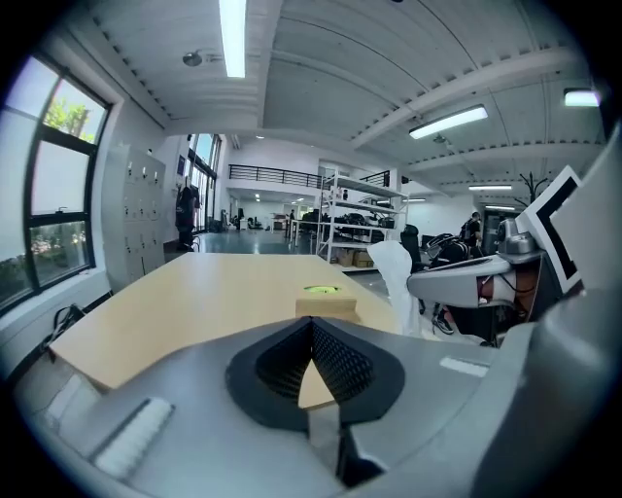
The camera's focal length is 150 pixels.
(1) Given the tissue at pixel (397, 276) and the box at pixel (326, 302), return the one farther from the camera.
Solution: The box
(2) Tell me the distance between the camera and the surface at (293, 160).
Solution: 4.79m
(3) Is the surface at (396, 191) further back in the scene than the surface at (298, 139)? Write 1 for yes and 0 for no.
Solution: 1
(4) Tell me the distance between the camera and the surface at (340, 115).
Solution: 1.90m
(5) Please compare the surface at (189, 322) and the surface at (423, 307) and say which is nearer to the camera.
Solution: The surface at (189, 322)
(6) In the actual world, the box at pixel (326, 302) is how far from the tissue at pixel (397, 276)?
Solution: 0.23m
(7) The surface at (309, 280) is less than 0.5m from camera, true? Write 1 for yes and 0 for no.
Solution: 0
